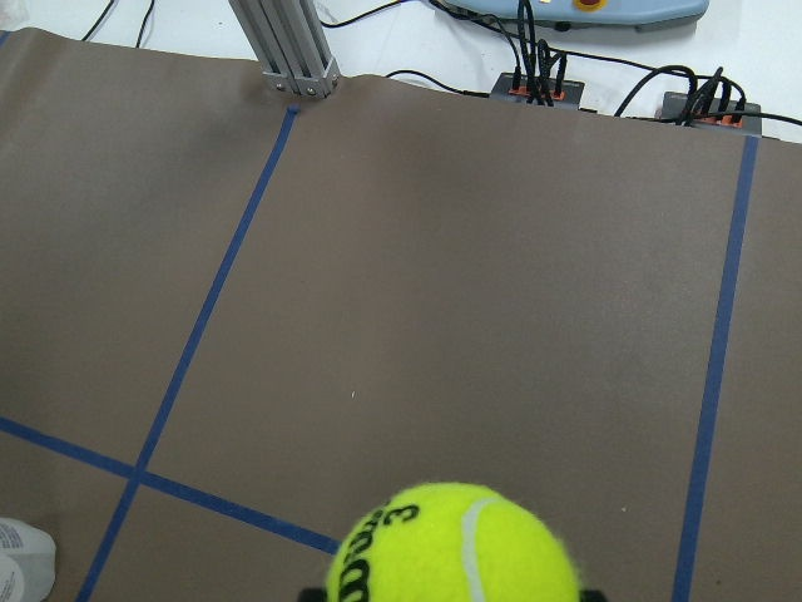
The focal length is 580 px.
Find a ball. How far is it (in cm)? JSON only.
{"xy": [446, 542], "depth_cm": 13.3}
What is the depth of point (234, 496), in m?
0.43
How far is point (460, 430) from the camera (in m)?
0.43
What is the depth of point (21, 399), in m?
0.49
